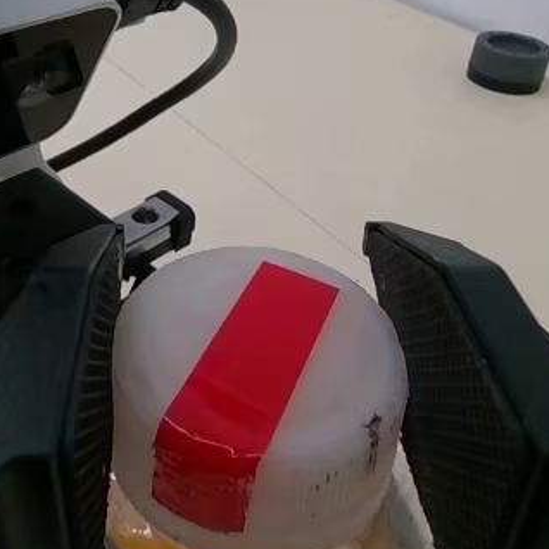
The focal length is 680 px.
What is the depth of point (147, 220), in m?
0.162
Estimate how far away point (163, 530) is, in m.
0.080
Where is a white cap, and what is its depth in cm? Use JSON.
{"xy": [259, 375], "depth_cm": 8.0}
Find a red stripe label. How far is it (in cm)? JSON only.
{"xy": [221, 422], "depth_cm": 7.5}
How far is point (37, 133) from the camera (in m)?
0.148
